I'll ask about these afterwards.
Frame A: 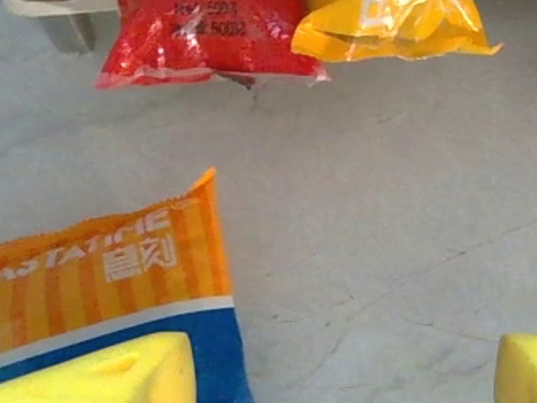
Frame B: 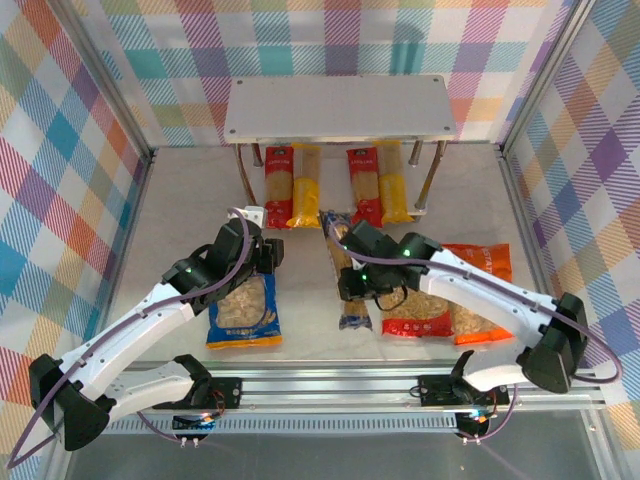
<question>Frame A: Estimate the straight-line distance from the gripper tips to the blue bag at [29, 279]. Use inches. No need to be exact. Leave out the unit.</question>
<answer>8</answer>
